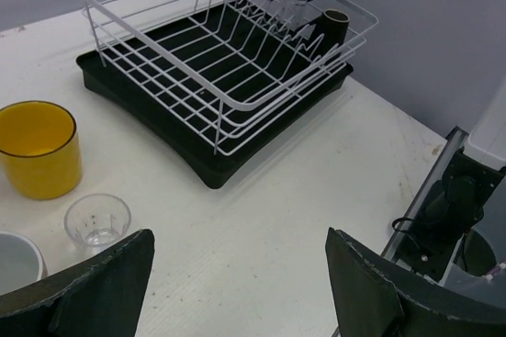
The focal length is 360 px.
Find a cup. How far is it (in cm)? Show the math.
Position in the image: (331, 23)
Edges: (309, 40), (349, 18)
Apparent size = sqrt((349 - 309)**2 + (40 - 18)**2) = 46 px
Physical size ~ 7.7 cm
Depth = focal length * physical size / apparent size = 360 * 7.7 / 46 = 60.3 cm
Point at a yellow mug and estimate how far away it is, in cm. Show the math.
Position in the image: (31, 136)
Edges: (15, 104), (37, 198)
Apparent size = sqrt((37 - 15)**2 + (198 - 104)**2) = 97 px
Physical size ~ 10.9 cm
Depth = focal length * physical size / apparent size = 360 * 10.9 / 97 = 40.5 cm
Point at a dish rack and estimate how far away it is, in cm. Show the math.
Position in the image: (220, 55)
Edges: (82, 68), (351, 68)
Apparent size = 351 - 82 = 269 px
Physical size ~ 48.4 cm
Depth = focal length * physical size / apparent size = 360 * 48.4 / 269 = 64.8 cm
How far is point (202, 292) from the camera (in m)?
0.42
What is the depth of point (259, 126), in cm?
54.6
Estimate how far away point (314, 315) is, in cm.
43.4
